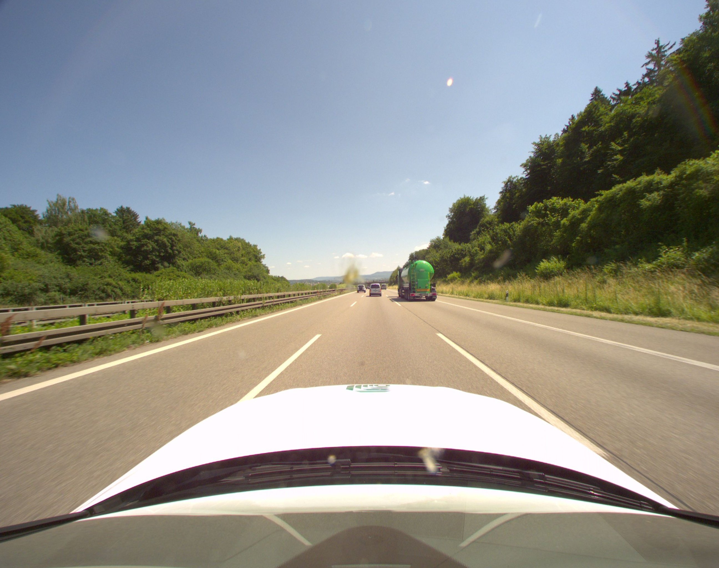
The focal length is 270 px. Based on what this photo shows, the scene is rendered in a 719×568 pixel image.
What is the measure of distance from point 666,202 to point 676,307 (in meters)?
9.28

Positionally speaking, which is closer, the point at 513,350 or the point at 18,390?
the point at 18,390

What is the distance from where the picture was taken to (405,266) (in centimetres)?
2912

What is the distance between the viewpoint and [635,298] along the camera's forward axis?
12.5m

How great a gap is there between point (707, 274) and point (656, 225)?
7.14 metres

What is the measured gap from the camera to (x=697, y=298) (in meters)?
10.6

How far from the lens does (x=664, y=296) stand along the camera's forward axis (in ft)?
36.7

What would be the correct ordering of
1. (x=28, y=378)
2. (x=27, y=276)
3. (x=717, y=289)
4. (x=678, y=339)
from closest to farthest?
1. (x=28, y=378)
2. (x=678, y=339)
3. (x=717, y=289)
4. (x=27, y=276)

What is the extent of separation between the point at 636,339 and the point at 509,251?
95.9ft

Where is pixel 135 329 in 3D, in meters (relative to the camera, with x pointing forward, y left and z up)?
(7.56, 6.43, -1.31)

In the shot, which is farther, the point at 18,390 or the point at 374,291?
the point at 374,291

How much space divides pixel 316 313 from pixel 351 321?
444cm

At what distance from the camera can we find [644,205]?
1586 centimetres

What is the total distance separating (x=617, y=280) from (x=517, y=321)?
936cm

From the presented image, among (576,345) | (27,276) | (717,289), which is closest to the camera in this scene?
(576,345)

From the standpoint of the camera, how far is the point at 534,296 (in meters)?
19.5

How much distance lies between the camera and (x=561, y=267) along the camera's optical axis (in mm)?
21272

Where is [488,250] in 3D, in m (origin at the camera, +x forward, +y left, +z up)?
(41.63, -19.13, 4.90)

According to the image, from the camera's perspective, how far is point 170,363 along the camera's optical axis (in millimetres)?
5547

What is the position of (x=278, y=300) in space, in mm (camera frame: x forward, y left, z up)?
(18829, 6006, -1227)

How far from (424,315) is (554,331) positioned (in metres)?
5.65

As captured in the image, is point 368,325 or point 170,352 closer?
point 170,352

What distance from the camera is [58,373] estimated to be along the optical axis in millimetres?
4946
